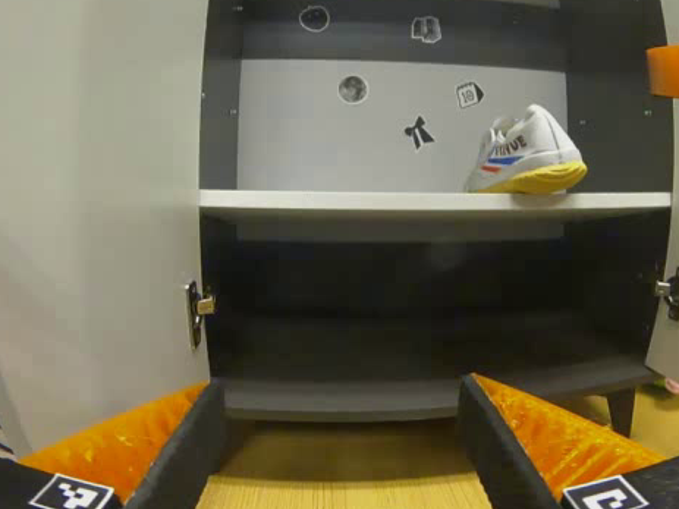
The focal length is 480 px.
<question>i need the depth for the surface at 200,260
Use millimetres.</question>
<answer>391</answer>
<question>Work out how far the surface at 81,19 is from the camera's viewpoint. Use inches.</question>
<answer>6.6</answer>
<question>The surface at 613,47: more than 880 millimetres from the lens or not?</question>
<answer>no</answer>
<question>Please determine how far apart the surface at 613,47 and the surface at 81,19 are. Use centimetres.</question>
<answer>57.4</answer>
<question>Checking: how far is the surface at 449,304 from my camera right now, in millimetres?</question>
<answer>649</answer>
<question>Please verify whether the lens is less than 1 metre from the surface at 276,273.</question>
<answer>yes</answer>
